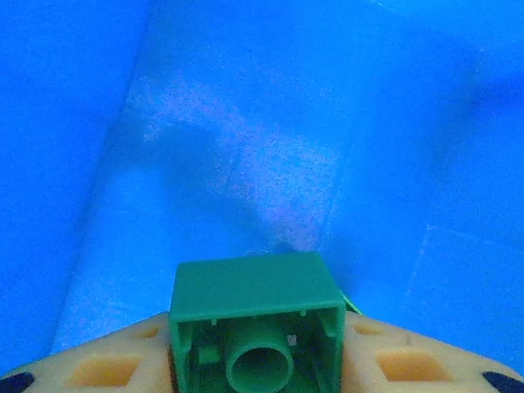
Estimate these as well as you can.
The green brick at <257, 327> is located 1.9cm from the end effector's fingertips.
